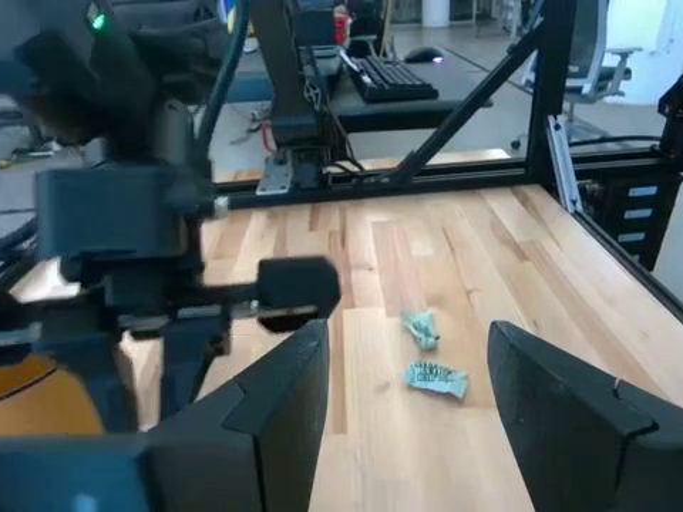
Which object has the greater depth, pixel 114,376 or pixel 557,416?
pixel 114,376
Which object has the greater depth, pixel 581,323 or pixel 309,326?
pixel 581,323
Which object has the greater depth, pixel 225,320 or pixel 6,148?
pixel 6,148
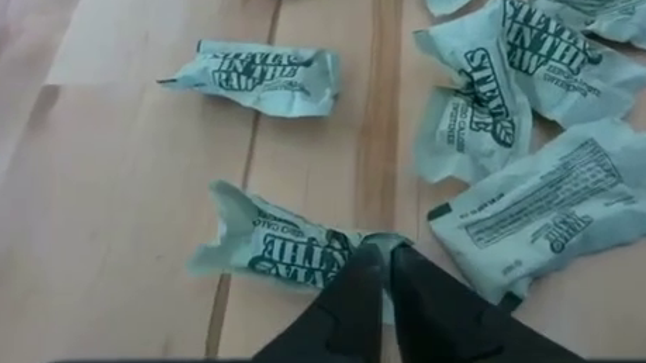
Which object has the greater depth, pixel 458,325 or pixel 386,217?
pixel 386,217
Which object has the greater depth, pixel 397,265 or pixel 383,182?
pixel 383,182
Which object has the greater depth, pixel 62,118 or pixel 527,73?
pixel 62,118
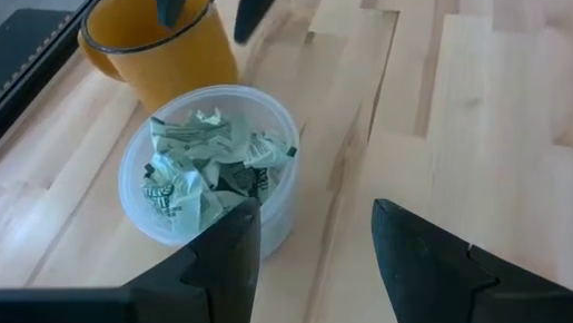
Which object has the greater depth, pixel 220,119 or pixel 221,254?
pixel 220,119
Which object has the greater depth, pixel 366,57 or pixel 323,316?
pixel 366,57
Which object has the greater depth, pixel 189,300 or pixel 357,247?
pixel 357,247
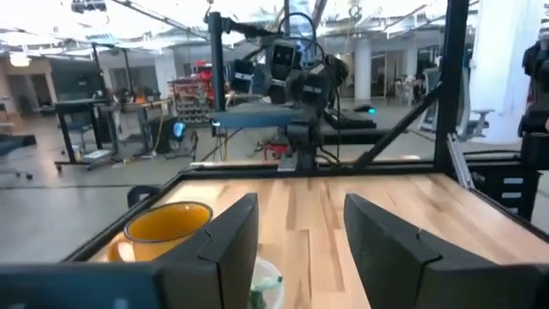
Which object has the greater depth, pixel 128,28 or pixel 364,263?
pixel 128,28
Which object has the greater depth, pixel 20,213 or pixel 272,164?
pixel 20,213
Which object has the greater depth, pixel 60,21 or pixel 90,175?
pixel 60,21
